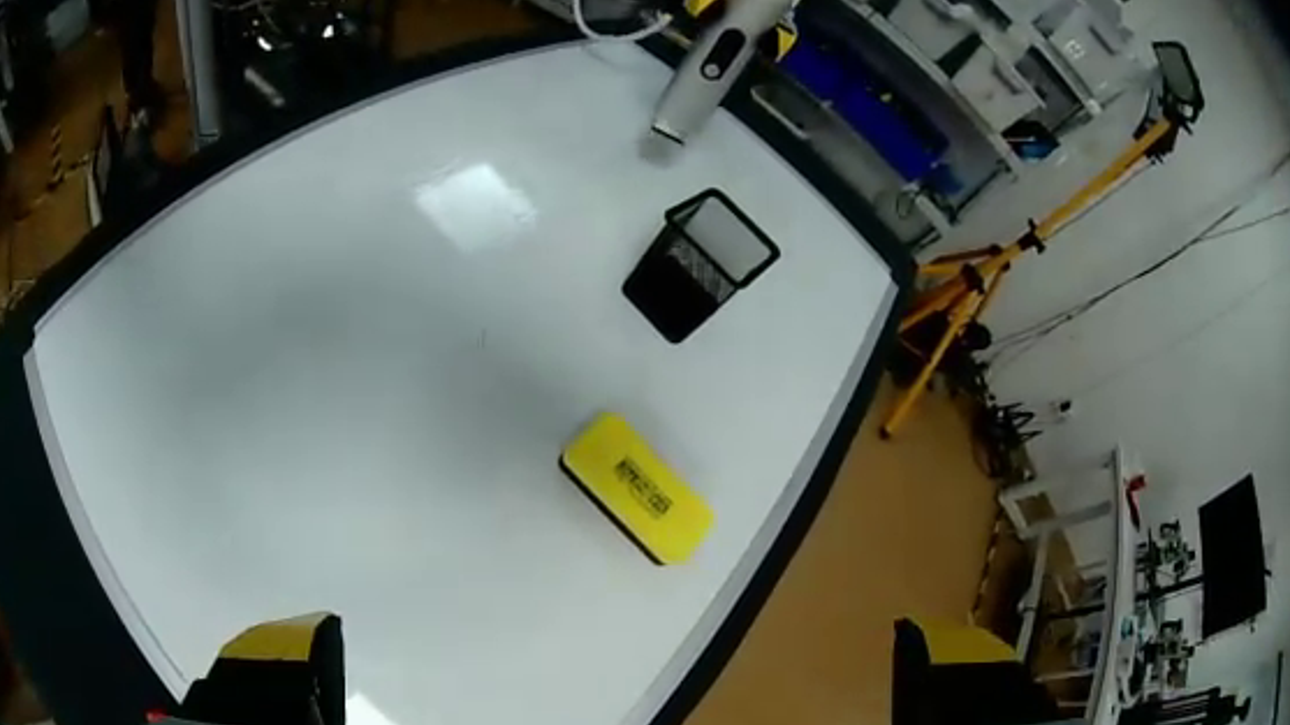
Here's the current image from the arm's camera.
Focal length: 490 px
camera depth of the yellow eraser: 32.3 cm
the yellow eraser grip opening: 5.3 cm
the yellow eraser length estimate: 11.1 cm
